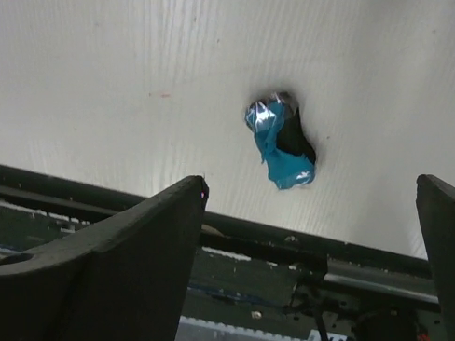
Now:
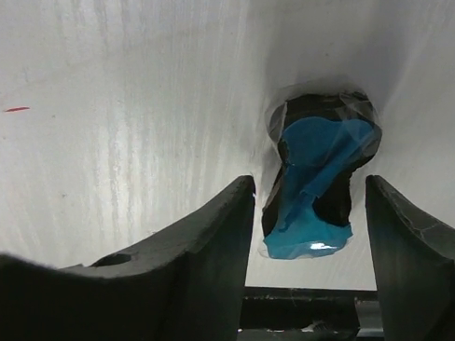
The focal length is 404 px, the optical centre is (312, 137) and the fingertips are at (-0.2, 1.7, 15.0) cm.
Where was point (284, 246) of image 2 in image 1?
[281, 179]
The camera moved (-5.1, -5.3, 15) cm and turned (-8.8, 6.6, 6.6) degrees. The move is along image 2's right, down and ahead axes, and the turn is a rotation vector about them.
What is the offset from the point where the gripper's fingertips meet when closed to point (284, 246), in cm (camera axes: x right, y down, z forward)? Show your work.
Same point in image 1: (281, 179)
Lens distortion: small
With the camera's turn undone = (281, 179) rotated by (8.8, -6.6, -6.6) degrees = (235, 123)
Disparity in y = 123 − 246 = -123 px
Pixels from centre = 123 − 137 = -14 px
Depth = (focal length × move down − pixels from centre × move ahead) ÷ disparity = (404 × (-5.3) − (-14) × 15) ÷ (-123) = (-2141.2 − (-210)) ÷ (-123) = -1931.2 ÷ (-123) = 15.7 cm
Right of the camera = (x − centre x) × depth ÷ focal length = (284 − 312) × 15.7 ÷ 404 = -1.1 cm
Down from the camera = (y − centre y) × depth ÷ focal length = (246 − 137) × 15.7 ÷ 404 = 4.2 cm
Offset = (right, down, depth) − fingertips = (-1.1, 4.2, 15.7) − (-0.2, 1.7, 15.0) = (-0.9, 2.5, 0.7) cm
Would closing now pinch that exact spot? no
